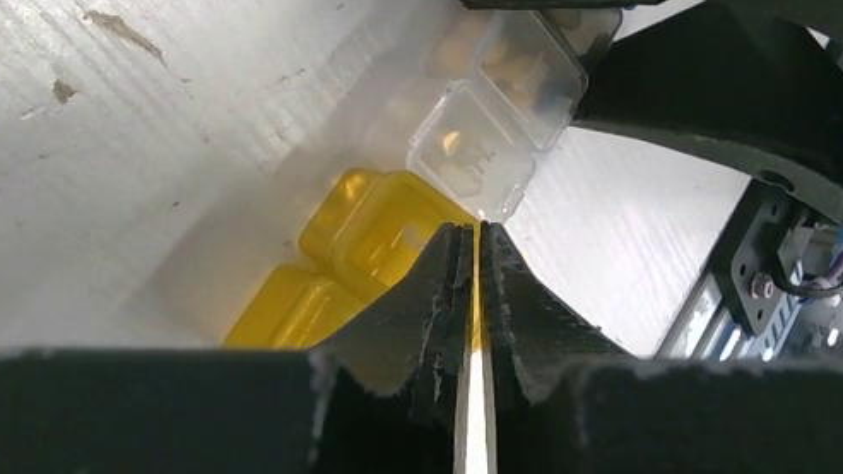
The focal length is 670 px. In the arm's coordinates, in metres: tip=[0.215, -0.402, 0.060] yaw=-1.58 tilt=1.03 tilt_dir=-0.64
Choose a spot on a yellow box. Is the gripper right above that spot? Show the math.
Yellow box: pixel (363, 225)
Going straight down, the gripper lands at: (425, 222)
Offset right in the image ≈ -0.015 m
Offset up in the image ≈ 0.001 m
Image right, in the arm's axes = (cos(yaw), sin(yaw)) = (cos(-1.58), sin(-1.58)) = (-0.009, -1.000)
Image up, in the arm's axes = (-sin(yaw), cos(yaw)) = (1.000, -0.009)
Move = offset right × image right + offset up × image up = -0.015 × (-0.009, -1.000) + 0.001 × (1.000, -0.009) = (0.001, 0.015) m
Goal = tip + move = (0.215, -0.402) + (0.001, 0.015) = (0.216, -0.387) m
Length of the move = √(0.001² + 0.015²) = 0.015 m
Lined up (within 0.02 m)? 0.015 < 0.02, so yes
